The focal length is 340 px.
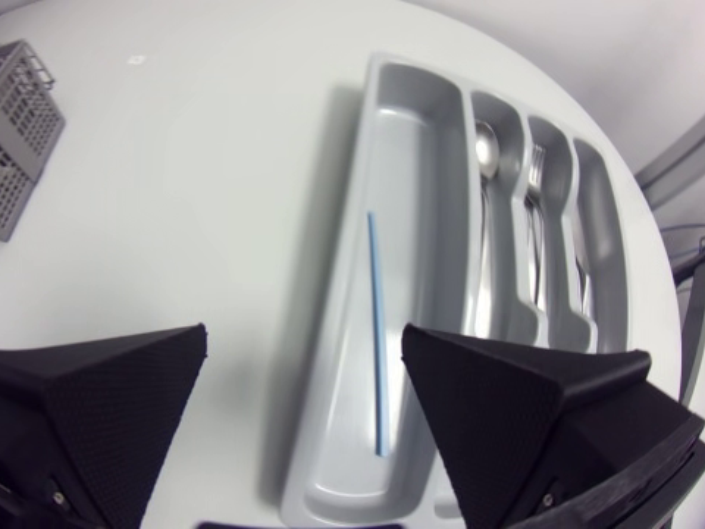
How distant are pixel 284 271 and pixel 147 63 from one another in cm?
29.0

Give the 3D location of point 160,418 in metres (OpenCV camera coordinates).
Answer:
(-0.048, 0.041, 0.070)

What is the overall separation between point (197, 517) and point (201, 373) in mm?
108

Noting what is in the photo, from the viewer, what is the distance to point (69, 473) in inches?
1.28

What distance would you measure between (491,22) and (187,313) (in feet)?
2.00

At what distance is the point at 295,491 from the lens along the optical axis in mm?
154

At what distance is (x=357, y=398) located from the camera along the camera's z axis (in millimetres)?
210

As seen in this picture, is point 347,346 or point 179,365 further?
point 347,346

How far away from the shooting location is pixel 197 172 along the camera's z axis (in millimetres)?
239

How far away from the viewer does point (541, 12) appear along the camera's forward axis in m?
0.37

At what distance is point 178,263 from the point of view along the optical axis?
0.21 m

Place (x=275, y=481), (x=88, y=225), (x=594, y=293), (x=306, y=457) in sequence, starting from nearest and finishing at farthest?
(x=306, y=457)
(x=275, y=481)
(x=88, y=225)
(x=594, y=293)

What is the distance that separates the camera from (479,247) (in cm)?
20.8

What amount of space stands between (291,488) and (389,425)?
80mm

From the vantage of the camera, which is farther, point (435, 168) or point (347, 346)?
point (435, 168)

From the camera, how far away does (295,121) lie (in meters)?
0.28

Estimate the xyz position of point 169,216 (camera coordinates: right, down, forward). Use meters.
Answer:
(-0.137, -0.035, 0.223)
